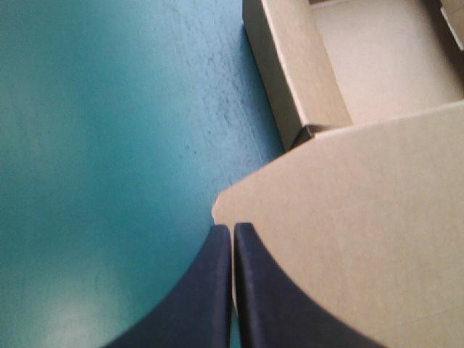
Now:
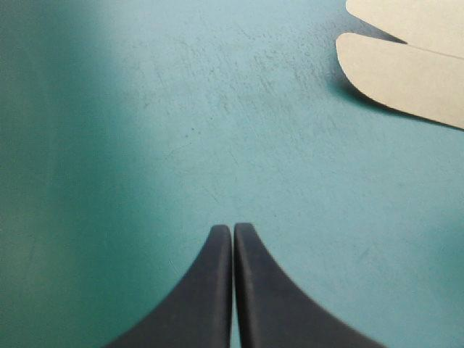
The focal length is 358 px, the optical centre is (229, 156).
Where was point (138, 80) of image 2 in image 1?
[119, 67]
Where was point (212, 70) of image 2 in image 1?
[211, 54]
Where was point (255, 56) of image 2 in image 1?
hidden
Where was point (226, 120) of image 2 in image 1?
[226, 135]
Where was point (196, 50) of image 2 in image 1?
[190, 17]
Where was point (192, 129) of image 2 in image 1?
[186, 146]
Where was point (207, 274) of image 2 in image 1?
on the gripper
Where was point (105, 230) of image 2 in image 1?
[95, 278]
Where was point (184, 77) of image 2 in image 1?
[176, 64]
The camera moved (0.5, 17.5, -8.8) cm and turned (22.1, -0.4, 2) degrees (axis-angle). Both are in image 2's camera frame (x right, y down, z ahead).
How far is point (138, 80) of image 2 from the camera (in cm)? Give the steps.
Match in image 1: (119, 67)
Lens distortion: small
Corrected for the turn = (119, 67) rotated by (-22.1, 0.4, -2) degrees = (123, 211)
Shift in y = 211 - 80 = 131 px
Pixels from centre = 211 - 156 = 55 px
Depth = (focal length · move down - pixels from centre · move ahead) / shift = (358 · 17.5 - 55 · (-8.8)) / 131 = (6265 - (-484)) / 131 = 6749 / 131 = 51.5 cm
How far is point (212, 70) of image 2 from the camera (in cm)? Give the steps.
Match in image 1: (211, 54)
Lens distortion: small
Corrected for the turn = (211, 54) rotated by (-22.1, 0.4, -2) degrees = (213, 195)
Shift in y = 195 - 70 = 125 px
Pixels from centre = 195 - 156 = 39 px
Depth = (focal length · move down - pixels from centre · move ahead) / shift = (358 · 17.5 - 39 · (-8.8)) / 125 = (6265 - (-343.2)) / 125 = 6608.2 / 125 = 52.9 cm
